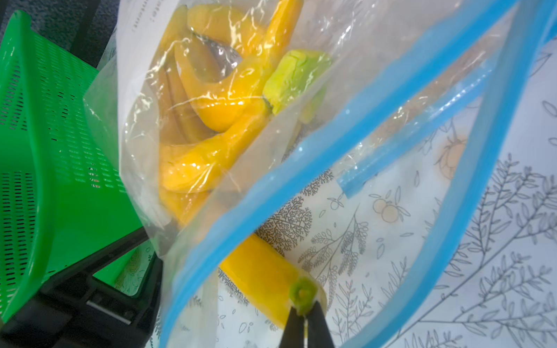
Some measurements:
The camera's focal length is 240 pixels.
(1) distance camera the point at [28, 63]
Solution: Roughly 0.279 m.
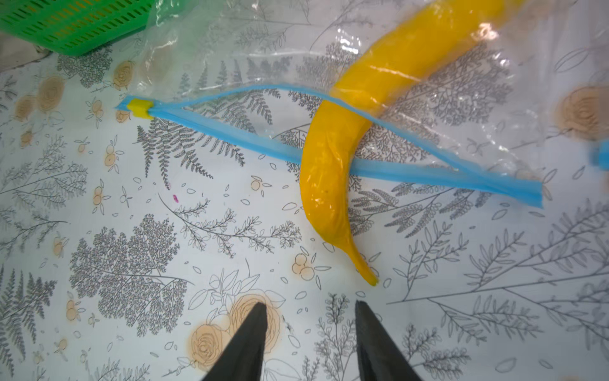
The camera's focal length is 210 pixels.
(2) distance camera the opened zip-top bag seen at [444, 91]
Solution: Roughly 0.142 m.
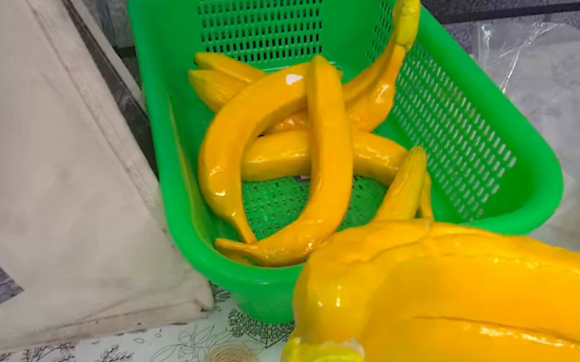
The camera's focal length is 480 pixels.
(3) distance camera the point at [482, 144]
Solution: Roughly 0.382 m.
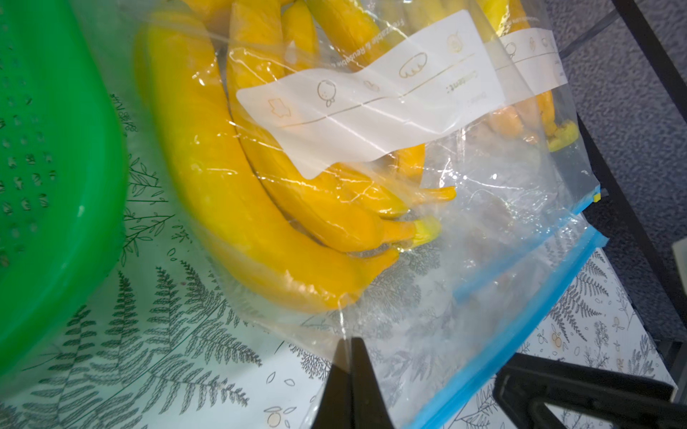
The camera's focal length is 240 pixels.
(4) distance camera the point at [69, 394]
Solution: Roughly 0.120 m.
